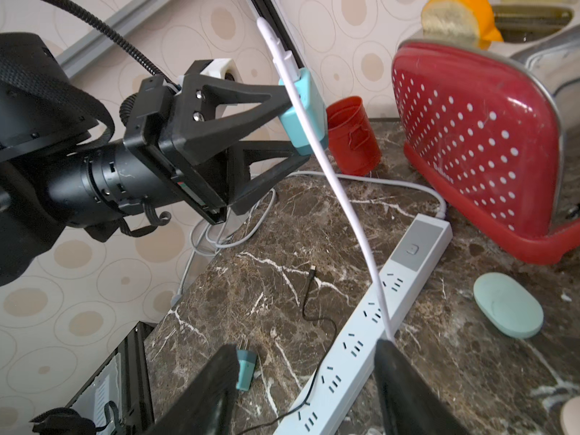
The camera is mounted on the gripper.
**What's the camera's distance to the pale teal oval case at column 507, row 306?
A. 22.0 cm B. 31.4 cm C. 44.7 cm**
A.

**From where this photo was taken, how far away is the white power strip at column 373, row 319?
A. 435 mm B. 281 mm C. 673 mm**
B.

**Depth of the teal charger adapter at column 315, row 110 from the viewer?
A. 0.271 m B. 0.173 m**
B.

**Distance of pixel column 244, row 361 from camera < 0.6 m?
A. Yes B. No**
A.

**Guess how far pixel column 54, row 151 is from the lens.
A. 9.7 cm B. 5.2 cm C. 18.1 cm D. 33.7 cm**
C.

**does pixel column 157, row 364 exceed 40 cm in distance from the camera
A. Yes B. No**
A.

